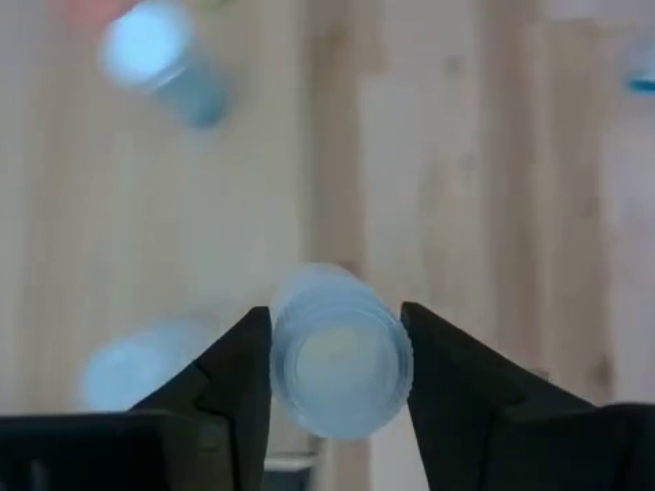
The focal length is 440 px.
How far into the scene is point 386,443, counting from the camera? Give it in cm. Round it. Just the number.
34

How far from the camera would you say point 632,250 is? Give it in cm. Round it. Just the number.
34

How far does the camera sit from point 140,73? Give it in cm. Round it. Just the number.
15

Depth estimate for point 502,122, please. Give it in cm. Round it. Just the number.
35

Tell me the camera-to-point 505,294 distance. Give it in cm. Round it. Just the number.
34

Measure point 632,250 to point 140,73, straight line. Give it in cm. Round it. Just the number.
35

